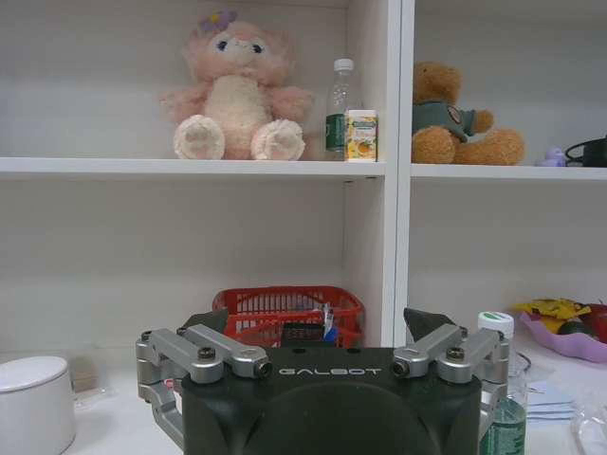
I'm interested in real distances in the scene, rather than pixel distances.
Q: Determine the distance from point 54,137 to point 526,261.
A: about 1008 mm
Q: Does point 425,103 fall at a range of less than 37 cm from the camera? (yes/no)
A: no
